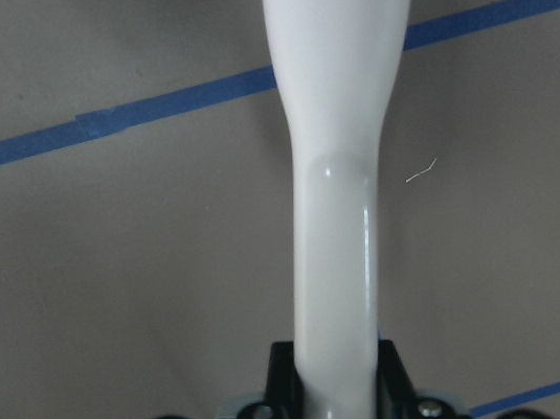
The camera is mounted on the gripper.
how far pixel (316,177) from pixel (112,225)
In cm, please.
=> Around 13.9 cm.
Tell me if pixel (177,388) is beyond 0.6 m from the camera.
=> no
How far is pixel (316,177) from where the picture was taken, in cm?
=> It's roughly 12.4 cm from the lens.
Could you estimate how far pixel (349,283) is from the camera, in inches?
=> 4.9 in, roughly.
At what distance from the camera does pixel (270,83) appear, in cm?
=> Maybe 21.0 cm.
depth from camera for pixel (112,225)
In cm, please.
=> It's 23.1 cm away.
